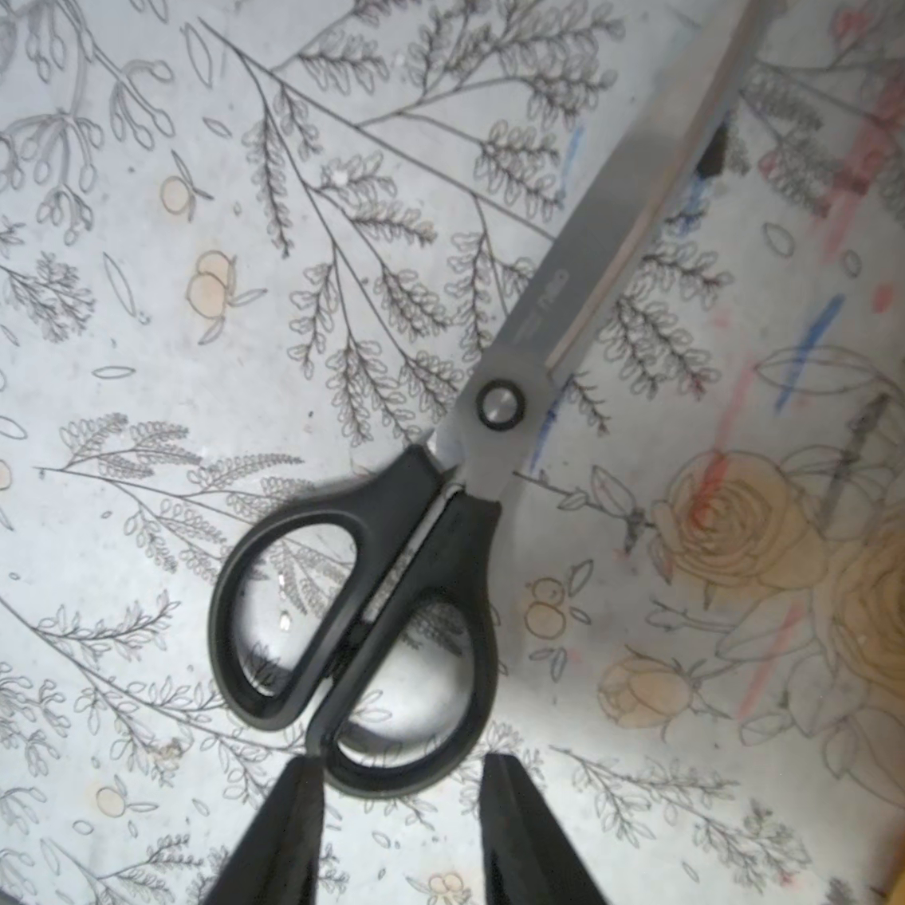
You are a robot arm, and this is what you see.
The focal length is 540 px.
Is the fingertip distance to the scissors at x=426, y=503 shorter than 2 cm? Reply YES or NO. NO.
